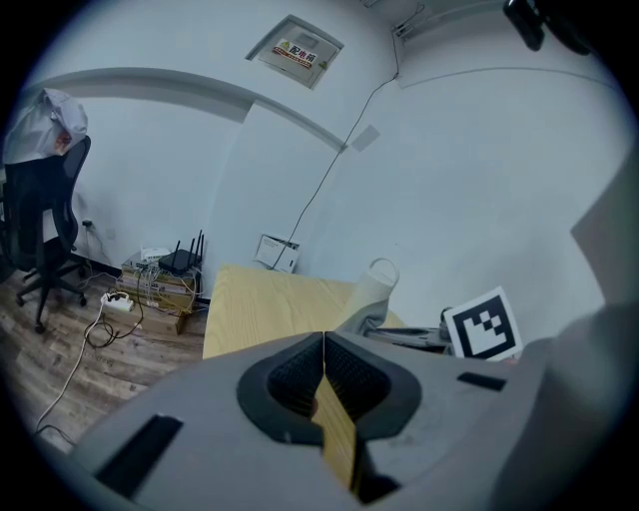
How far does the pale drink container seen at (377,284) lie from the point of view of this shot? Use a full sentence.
The camera depth at the pale drink container seen at (377,284) is 22.2 cm.

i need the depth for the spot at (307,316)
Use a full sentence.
By my estimate, the spot at (307,316) is 34.5 cm from the camera.

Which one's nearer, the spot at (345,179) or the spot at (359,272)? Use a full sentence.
Of the spot at (345,179) and the spot at (359,272), the lower depth value goes to the spot at (359,272).

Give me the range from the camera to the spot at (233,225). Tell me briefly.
The spot at (233,225) is at a depth of 88.1 cm.

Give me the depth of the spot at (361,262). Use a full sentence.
Along the camera's viewing axis, the spot at (361,262) is 75.8 cm out.

